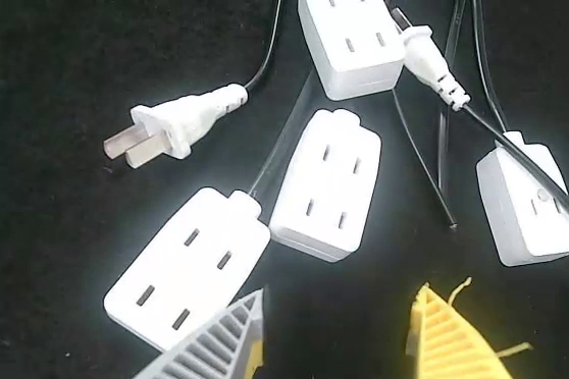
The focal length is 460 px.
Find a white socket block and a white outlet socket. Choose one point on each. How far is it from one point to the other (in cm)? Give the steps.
White socket block: pixel (318, 219), depth ≈ 15.2 cm
White outlet socket: pixel (202, 255), depth ≈ 14.0 cm
Difference across the image ≈ 3.7 cm
Depth difference = 15.2 - 14.0 = 1.2 cm
Straight-line distance = √(difference across the image² + depth difference²) = √(3.7² + 1.2²) = 3.9 cm
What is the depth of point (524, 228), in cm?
18.1
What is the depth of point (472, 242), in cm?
19.3
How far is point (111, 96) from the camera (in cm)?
16.2
